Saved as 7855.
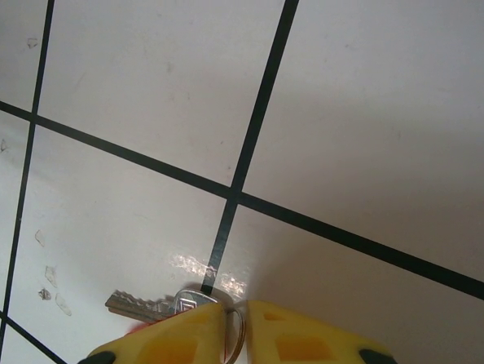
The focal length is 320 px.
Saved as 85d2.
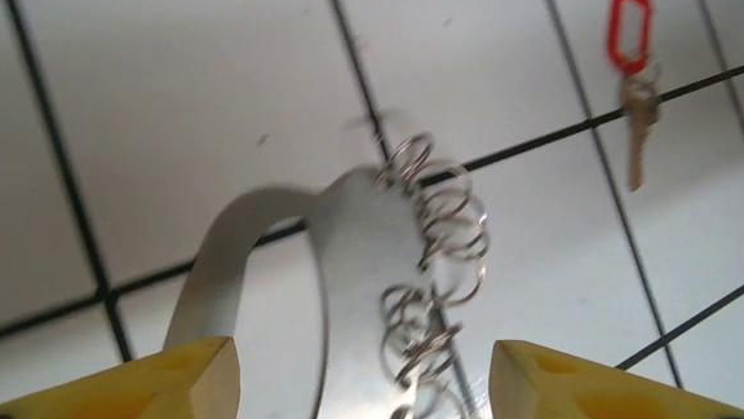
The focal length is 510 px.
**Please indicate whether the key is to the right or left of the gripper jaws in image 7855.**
left

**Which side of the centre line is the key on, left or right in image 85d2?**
right

